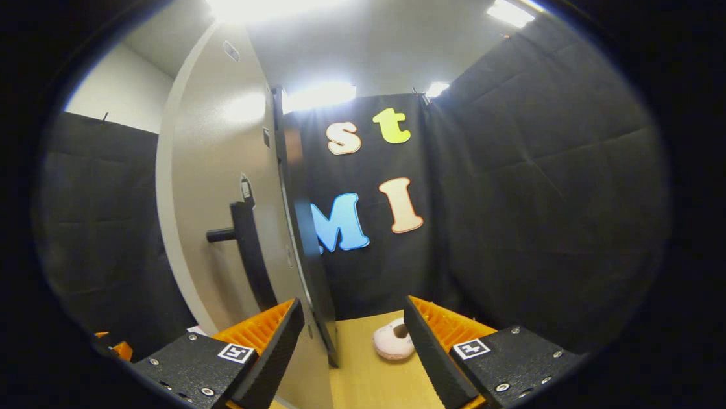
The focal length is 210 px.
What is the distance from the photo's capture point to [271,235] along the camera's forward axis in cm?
30.1

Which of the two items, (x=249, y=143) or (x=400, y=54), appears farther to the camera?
(x=400, y=54)

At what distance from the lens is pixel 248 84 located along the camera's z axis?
255 millimetres

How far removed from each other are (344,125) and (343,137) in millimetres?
93

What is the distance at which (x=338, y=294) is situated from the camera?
0.913 meters

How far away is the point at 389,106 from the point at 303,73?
156.4 centimetres

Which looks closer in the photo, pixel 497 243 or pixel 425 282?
pixel 497 243

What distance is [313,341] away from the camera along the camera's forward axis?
0.335 m

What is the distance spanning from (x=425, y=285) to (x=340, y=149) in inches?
35.75

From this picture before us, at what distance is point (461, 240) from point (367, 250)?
1.498 feet

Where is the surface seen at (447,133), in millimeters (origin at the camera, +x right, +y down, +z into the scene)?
(446, -417, 957)

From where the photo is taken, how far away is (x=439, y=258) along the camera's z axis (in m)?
0.961

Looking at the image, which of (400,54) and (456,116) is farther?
(400,54)

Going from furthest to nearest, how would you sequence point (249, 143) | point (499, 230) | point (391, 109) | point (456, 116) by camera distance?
point (391, 109), point (456, 116), point (499, 230), point (249, 143)

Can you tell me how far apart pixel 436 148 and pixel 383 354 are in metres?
1.070

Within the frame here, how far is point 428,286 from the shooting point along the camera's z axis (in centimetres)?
93.6

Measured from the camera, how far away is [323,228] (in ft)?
3.161

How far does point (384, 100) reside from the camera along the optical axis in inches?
45.36

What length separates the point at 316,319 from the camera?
412 mm

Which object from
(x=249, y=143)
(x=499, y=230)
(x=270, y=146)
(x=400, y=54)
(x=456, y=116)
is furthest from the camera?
(x=400, y=54)

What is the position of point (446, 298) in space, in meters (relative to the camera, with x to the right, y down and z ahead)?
(0.446, 0.556, 0.928)

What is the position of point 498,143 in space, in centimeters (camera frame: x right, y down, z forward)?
(56.3, -28.3, 68.8)

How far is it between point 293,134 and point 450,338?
607 millimetres
